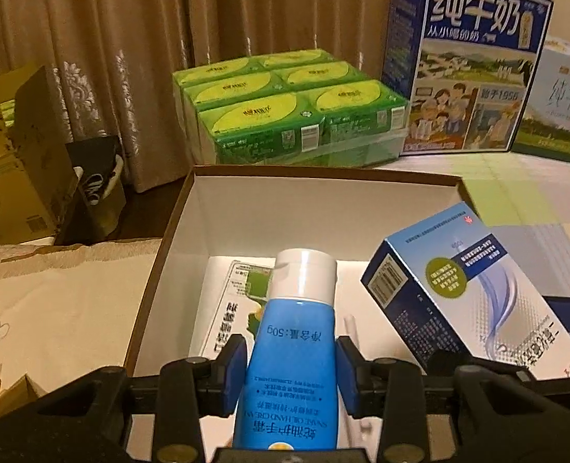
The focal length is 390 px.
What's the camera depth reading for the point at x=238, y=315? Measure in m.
0.322 m.
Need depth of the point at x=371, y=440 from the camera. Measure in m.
0.264 m.
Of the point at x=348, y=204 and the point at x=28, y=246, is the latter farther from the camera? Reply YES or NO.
YES.
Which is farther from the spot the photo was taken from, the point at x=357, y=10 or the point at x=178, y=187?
The point at x=178, y=187.
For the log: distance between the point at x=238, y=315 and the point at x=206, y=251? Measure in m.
0.097 m.
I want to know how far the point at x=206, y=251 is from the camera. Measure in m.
0.394 m.
